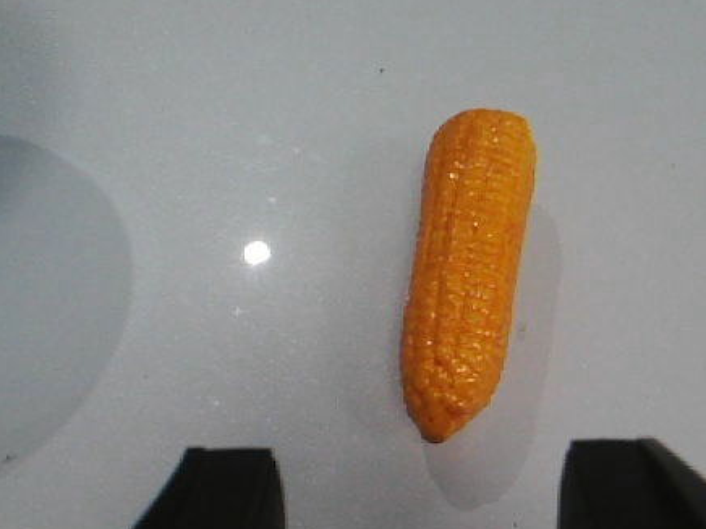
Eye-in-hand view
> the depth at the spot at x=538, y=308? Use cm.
around 31.4 centimeters
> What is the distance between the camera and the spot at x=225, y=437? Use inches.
around 11.8 inches
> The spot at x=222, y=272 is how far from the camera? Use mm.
around 337 millimeters
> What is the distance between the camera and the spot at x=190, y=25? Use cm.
around 41.1 centimeters
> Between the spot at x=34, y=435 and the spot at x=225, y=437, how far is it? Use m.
around 0.072 meters
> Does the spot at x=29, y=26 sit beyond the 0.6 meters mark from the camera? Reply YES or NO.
NO
